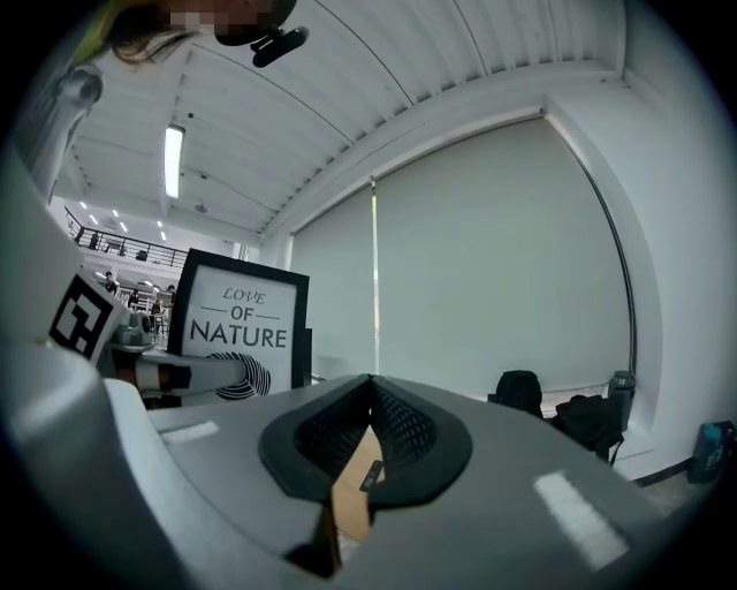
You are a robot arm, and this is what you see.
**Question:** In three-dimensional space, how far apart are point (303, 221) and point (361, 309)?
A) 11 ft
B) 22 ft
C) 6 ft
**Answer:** C)

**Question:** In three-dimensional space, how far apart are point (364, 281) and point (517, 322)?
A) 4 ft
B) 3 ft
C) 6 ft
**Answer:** A)

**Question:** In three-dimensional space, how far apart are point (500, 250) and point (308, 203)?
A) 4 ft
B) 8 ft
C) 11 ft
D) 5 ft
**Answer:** B)

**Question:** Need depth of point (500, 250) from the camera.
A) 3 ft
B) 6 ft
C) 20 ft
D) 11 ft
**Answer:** A)

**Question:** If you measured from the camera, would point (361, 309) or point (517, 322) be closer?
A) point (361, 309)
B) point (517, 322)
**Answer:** B)

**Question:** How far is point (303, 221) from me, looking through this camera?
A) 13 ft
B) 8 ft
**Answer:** B)

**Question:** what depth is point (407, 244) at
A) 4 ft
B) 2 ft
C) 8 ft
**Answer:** A)

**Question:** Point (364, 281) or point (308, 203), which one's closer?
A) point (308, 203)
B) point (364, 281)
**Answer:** B)

